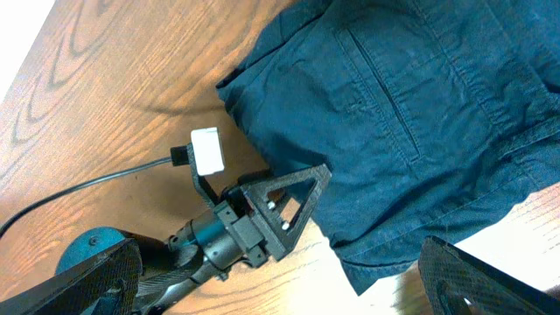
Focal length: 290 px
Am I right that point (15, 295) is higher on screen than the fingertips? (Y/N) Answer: N
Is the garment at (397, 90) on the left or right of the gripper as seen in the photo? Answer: Right
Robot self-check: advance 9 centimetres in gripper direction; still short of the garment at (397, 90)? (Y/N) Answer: Y
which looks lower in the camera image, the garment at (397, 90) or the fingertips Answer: The fingertips
